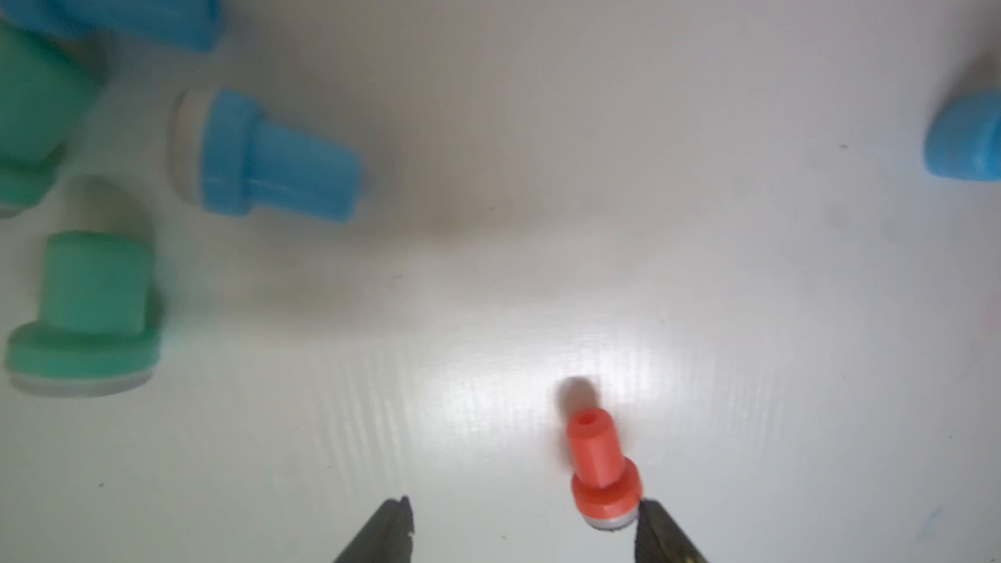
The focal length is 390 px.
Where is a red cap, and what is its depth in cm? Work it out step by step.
Location: (607, 488)
Opposite edges: (572, 478), (629, 459)
Span in pixels = sqrt((629 - 572)**2 + (478 - 459)**2) = 60 px
Physical span ~ 2.2 cm
Depth = focal length * physical span / span in pixels = 390 * 2.2 / 60 = 14.3 cm
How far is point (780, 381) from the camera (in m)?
0.16
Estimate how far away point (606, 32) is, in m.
0.10
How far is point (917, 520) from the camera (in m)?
0.21
